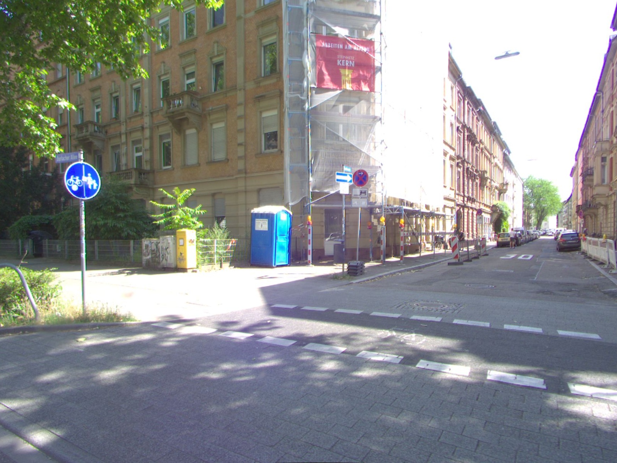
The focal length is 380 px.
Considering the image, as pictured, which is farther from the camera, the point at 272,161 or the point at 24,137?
the point at 272,161

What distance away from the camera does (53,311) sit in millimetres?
6556

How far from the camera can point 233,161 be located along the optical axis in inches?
796

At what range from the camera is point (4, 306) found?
6.43 m

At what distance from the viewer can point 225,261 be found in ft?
47.1

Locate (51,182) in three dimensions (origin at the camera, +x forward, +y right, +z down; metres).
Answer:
(25.53, -16.94, -3.11)

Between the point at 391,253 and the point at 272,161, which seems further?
the point at 391,253

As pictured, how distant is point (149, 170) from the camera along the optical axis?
77.4 ft

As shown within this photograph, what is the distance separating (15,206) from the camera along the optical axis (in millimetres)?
23156

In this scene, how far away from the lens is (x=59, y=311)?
6.54 metres

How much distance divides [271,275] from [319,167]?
208 inches

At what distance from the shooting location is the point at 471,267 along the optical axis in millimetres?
16114

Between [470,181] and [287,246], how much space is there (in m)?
31.4

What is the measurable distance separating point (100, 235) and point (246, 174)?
23.7 feet

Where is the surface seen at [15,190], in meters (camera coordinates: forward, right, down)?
(24.00, -18.14, -2.44)

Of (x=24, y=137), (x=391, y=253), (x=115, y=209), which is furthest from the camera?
(x=391, y=253)

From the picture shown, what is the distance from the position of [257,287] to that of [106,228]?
9.30m

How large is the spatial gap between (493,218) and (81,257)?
52.7 m

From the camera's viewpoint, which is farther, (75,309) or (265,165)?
(265,165)

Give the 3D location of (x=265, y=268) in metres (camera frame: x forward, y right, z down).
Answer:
(14.28, -1.59, 1.33)

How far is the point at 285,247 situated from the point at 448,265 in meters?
8.37

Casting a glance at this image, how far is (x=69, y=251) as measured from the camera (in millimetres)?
18164

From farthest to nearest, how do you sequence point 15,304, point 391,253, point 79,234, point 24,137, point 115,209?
1. point 391,253
2. point 79,234
3. point 115,209
4. point 24,137
5. point 15,304
